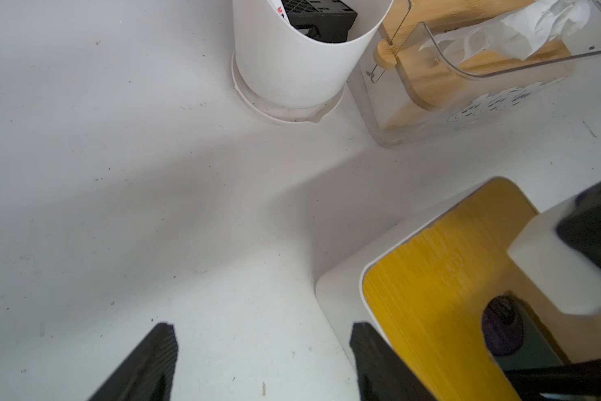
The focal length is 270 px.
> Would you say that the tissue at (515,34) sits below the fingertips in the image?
no
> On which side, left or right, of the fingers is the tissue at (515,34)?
right
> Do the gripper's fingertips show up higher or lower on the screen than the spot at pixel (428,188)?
lower
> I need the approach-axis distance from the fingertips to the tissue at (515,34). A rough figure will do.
0.13 m
